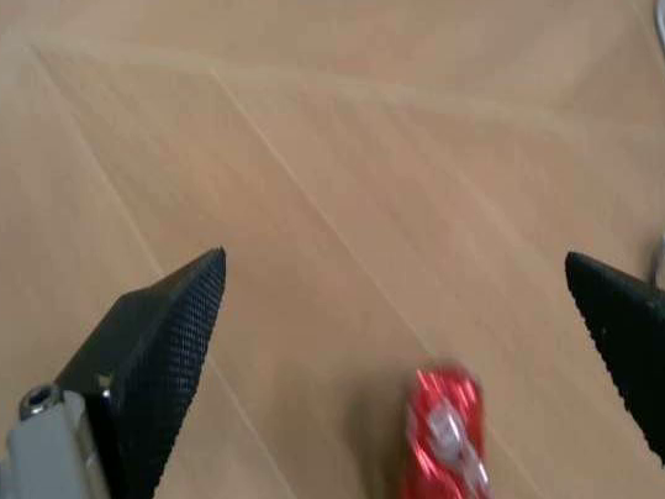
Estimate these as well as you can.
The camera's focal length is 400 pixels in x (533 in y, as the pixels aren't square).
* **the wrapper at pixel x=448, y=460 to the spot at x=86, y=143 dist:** 39.6 centimeters
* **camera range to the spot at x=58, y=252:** 35.5 centimeters
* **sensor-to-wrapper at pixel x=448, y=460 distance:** 25.7 centimeters
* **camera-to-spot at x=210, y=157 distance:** 40.9 centimeters
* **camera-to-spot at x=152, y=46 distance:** 46.8 centimeters
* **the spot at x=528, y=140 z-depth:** 45.5 centimeters
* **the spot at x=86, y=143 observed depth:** 40.5 centimeters
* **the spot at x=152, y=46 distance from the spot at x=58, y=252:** 21.2 centimeters
